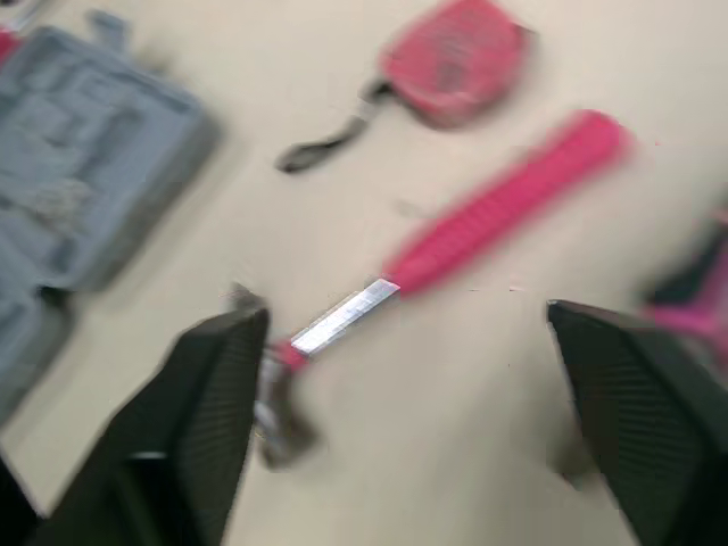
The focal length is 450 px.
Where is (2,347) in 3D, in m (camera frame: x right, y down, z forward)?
(-0.198, 0.039, 0.240)

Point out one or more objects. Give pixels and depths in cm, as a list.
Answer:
- pink-handled steel hammer (501,205): 17.0 cm

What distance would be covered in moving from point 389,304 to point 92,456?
13.0 centimetres

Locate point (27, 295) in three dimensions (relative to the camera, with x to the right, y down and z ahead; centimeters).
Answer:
(-18.8, 1.1, 24.4)

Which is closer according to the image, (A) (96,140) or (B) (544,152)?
(B) (544,152)

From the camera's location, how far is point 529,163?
0.173 metres

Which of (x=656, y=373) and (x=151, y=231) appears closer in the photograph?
(x=656, y=373)

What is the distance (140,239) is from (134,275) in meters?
0.020

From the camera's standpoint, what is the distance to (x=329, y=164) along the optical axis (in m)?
0.226

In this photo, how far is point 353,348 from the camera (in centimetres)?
18.5

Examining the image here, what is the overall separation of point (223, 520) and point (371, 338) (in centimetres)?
11.6

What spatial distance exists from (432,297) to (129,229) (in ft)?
0.554

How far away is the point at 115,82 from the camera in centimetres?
30.4

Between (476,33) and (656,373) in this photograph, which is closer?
(656,373)

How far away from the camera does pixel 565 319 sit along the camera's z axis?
9.6 cm

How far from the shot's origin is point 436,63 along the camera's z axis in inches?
8.00

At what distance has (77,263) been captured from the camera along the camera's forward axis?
241 mm

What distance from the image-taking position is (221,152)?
255 mm
